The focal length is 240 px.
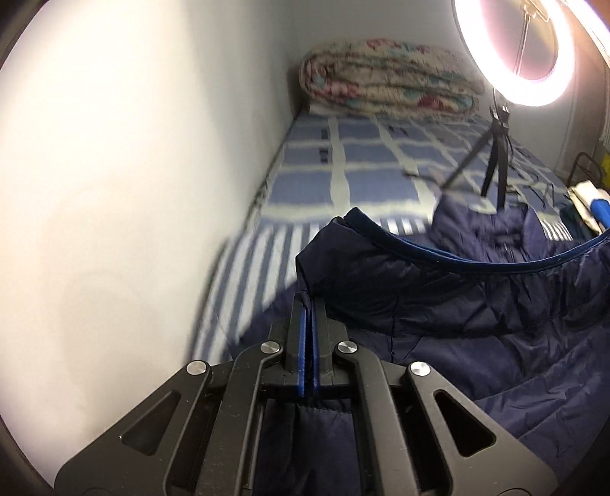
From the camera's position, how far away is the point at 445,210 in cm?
27.4

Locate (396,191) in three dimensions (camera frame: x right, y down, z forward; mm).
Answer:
(162, -91, 398)

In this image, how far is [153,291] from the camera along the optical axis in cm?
17.2

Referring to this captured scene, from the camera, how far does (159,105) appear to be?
158 mm

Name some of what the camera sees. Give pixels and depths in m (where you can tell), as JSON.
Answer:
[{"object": "tripod", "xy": [492, 164], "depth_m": 0.324}, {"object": "folded quilt", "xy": [385, 82], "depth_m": 0.679}, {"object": "navy quilted jacket", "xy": [477, 305]}, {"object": "checked bed", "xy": [362, 168], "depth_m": 0.473}]

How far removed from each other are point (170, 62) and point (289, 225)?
0.264 meters

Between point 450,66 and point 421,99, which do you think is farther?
point 421,99

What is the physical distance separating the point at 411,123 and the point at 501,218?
601 millimetres

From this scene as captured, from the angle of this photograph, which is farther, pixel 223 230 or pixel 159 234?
pixel 223 230

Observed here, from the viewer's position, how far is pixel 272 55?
453 millimetres

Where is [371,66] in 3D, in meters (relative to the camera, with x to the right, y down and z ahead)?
(0.230, -0.620, 0.639)

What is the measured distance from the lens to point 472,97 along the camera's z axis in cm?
64.1

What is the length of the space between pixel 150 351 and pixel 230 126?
1.010 feet

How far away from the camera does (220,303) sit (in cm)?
23.8

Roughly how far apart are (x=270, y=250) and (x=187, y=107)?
0.649ft

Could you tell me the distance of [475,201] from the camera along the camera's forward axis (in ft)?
1.233

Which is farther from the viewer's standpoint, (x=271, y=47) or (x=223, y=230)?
(x=271, y=47)

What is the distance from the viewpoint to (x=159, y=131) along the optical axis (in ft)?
0.548
